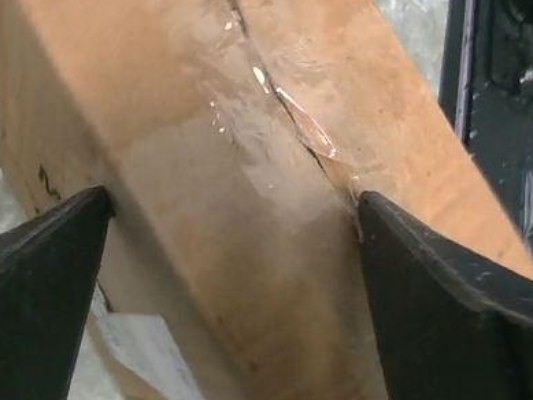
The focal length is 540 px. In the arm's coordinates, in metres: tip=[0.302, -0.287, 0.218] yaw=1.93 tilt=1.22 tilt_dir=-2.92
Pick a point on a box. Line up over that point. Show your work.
Box: pixel (200, 60)
Going straight down, the gripper lands at: (230, 202)
Error right in the image ≈ -0.014 m
Error up in the image ≈ 0.035 m
Image right, in the arm's axes = (cos(yaw), sin(yaw)) = (cos(1.93), sin(1.93)) = (-0.352, 0.936)
Image up, in the arm's axes = (-sin(yaw), cos(yaw)) = (-0.936, -0.352)
Move = error right * image right + error up * image up = -0.014 * (-0.352, 0.936) + 0.035 * (-0.936, -0.352) = (-0.028, -0.025) m
Target = tip + move = (0.302, -0.287) + (-0.028, -0.025) = (0.274, -0.312) m
Length of the move = sqrt((-0.028)^2 + (-0.025)^2) = 0.038 m
Already lined up (within 0.02 m)? 0.038 >= 0.02, so no
